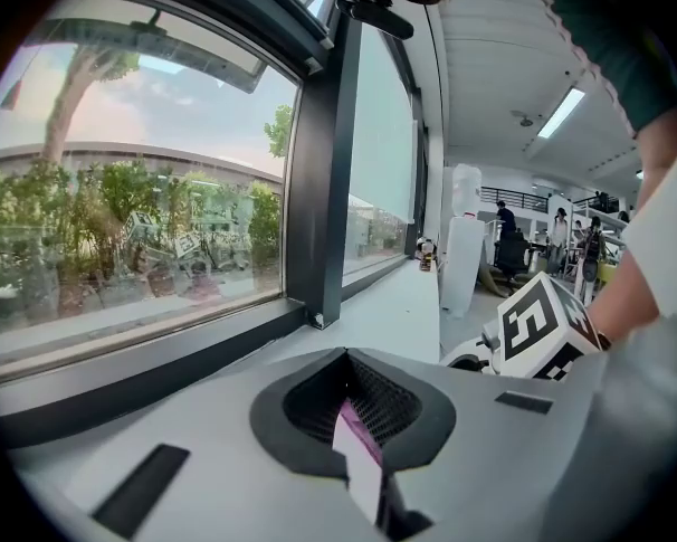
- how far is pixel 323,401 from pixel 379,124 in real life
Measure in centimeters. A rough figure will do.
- About 108cm
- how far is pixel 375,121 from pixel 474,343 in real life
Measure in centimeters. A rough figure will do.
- About 99cm
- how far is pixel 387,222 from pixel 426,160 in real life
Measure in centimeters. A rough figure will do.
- About 203cm
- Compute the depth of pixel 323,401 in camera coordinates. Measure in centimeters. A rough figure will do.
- About 8cm
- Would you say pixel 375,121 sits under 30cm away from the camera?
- No
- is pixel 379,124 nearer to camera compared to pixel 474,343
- No
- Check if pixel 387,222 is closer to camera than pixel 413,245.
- Yes
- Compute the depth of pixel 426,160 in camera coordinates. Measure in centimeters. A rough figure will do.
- About 215cm
